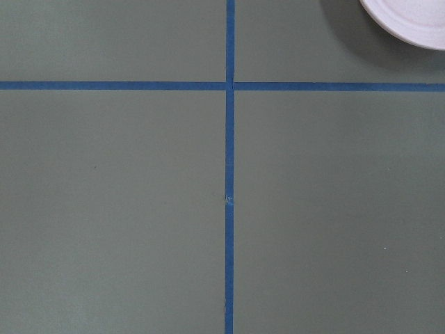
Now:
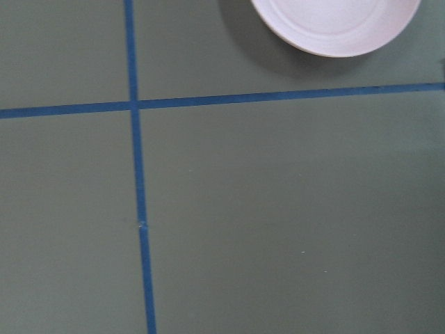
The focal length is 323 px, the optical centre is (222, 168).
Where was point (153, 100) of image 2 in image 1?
[248, 83]
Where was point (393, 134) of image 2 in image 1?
out of view
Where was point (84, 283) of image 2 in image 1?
[170, 250]
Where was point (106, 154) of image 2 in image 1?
[200, 130]
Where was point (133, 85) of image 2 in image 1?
[231, 67]
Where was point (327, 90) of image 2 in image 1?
[424, 83]
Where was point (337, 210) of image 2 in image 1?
[423, 207]
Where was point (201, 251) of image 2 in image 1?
[281, 232]
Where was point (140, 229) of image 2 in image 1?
[226, 204]
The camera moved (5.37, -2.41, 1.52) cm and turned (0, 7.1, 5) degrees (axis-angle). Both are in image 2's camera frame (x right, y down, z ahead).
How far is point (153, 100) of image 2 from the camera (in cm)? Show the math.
Same point in image 1: (248, 83)
Lens distortion: small
With the camera's turn undone = (248, 83) rotated by (0, -7.1, -5) degrees = (200, 83)
Disparity in x = 200 - 153 = 47 px
Pixels from centre = 200 - 222 = -22 px
Depth = (focal length * move right - pixels from centre * move ahead) / disparity = (323 * 5.37 - (-22) * 1.52) / 47 = (1734.51 - (-33.44)) / 47 = 1767.95 / 47 = 37.6 cm
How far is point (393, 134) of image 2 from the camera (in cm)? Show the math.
Same point in image 1: out of view, so can't triangulate
Estimated depth ≈ 41.0 cm
